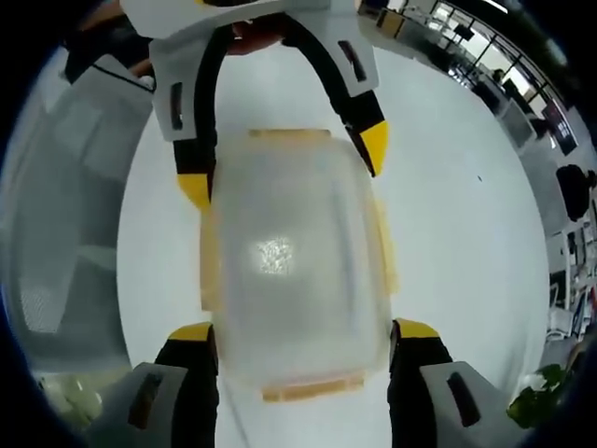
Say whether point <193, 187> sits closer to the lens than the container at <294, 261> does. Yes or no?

yes

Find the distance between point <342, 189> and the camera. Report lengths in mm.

171

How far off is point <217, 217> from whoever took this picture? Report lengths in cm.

15

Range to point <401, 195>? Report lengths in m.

0.21

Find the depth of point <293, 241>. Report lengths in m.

0.15

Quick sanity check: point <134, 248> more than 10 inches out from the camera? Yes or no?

no

